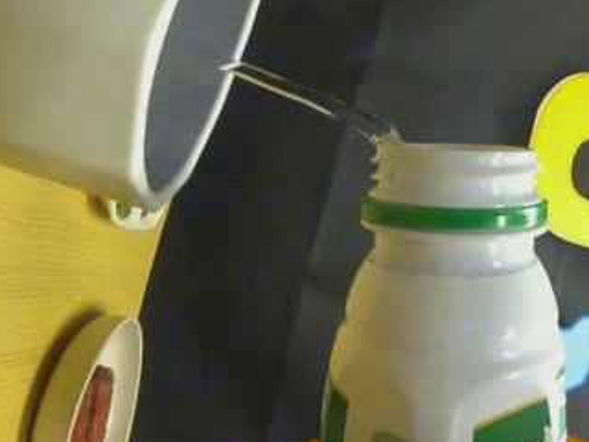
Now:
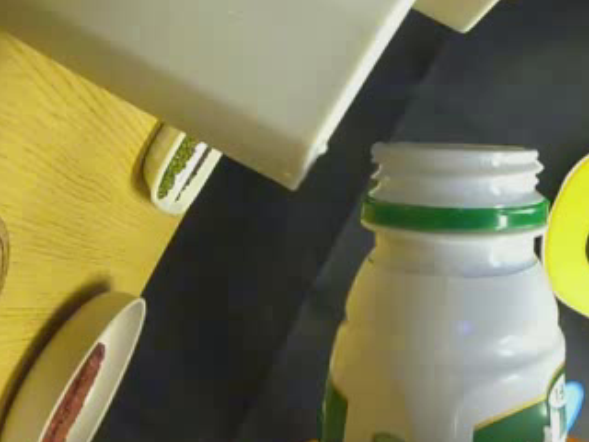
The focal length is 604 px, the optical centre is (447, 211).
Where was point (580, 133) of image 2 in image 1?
[545, 66]
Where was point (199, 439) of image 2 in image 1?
[233, 435]
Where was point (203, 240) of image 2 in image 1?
[192, 242]
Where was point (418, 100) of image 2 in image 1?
[375, 64]
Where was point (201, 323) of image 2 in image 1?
[207, 322]
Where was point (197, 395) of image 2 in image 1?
[221, 393]
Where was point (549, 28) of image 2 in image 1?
out of view
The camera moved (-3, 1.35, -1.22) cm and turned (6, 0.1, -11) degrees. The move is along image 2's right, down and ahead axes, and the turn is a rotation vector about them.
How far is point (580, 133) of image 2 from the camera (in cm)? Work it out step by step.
Same point in image 1: (545, 66)
Lens distortion: too large to triangulate
Estimated depth ≈ 100.3 cm
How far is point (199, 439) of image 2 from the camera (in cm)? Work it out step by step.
Same point in image 1: (233, 435)
Lens distortion: too large to triangulate
Estimated depth ≈ 74.5 cm
